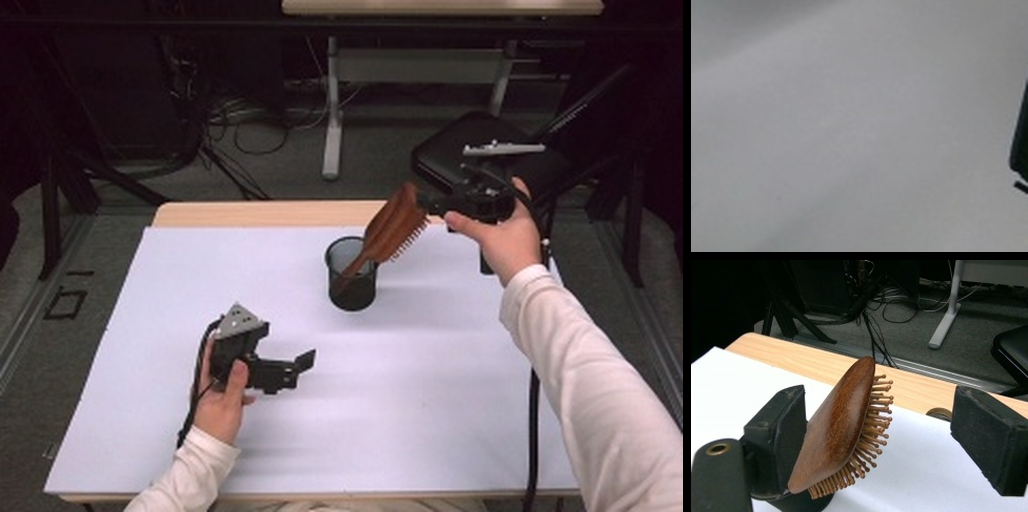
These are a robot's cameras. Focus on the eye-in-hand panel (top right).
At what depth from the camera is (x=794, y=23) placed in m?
0.242

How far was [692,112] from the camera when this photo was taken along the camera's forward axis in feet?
0.619

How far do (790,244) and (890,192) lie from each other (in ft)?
0.165

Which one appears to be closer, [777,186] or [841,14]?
[777,186]

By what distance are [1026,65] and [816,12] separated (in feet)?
0.405

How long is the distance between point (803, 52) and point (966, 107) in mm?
85

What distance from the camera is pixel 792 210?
0.606ft

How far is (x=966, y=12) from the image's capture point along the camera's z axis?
0.304m

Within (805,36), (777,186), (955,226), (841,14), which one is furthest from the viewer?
(841,14)

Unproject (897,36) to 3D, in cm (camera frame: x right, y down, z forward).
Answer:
(1.9, -4.8, 26.7)

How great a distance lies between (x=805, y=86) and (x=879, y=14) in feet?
0.246

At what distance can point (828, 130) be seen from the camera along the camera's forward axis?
0.213 metres

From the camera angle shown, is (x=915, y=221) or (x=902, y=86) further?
(x=902, y=86)

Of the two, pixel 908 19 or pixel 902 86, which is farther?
pixel 908 19

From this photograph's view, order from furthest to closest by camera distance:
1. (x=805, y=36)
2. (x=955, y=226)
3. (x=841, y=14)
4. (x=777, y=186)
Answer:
1. (x=841, y=14)
2. (x=805, y=36)
3. (x=955, y=226)
4. (x=777, y=186)

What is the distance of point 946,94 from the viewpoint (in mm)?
256

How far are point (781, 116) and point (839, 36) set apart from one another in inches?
2.52

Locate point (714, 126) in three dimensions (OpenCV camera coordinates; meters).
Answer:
(-0.058, 0.000, 0.190)

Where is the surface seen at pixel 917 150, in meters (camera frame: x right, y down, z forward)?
(0.024, 0.010, 0.227)

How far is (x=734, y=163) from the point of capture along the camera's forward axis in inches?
7.27

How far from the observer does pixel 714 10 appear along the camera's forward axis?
225mm

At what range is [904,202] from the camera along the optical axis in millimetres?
208

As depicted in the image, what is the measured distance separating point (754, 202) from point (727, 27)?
89 millimetres
